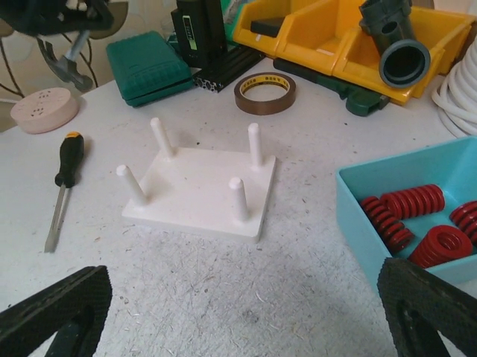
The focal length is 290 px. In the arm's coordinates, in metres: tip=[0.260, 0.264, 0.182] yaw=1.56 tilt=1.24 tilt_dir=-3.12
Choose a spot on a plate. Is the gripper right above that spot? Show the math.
Plate: pixel (200, 187)
Spot straight below the gripper: below the picture
Offset right in the picture ~ -0.063 m
Offset up in the picture ~ 0.187 m
Picture right, in the arm's axes = (cos(yaw), sin(yaw)) = (cos(1.56), sin(1.56)) = (0.011, 1.000)
Picture up, in the arm's axes = (-sin(yaw), cos(yaw)) = (-1.000, 0.011)
Move = offset right * picture right + offset up * picture up = -0.063 * (0.011, 1.000) + 0.187 * (-1.000, 0.011) = (-0.188, -0.061) m
Goal = tip + move = (0.260, 0.264) + (-0.188, -0.061) = (0.072, 0.203) m
Length of the move = sqrt((-0.188)**2 + (-0.061)**2) = 0.198 m
Lined up (within 0.02 m)? 0.198 >= 0.02, so no
